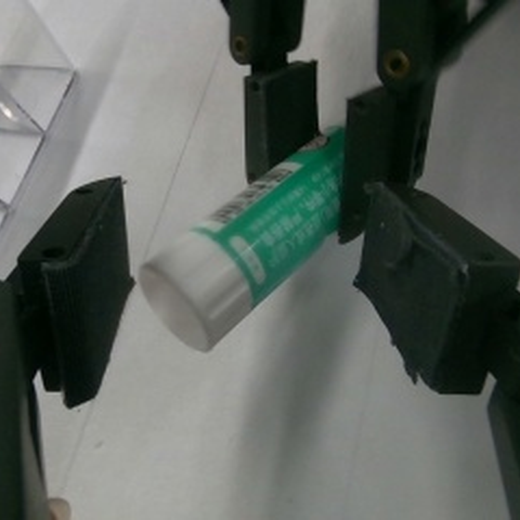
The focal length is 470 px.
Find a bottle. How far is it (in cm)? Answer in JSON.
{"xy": [206, 280], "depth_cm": 10.4}
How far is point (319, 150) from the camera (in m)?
0.120
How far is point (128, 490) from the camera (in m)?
0.157
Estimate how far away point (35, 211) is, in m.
0.214
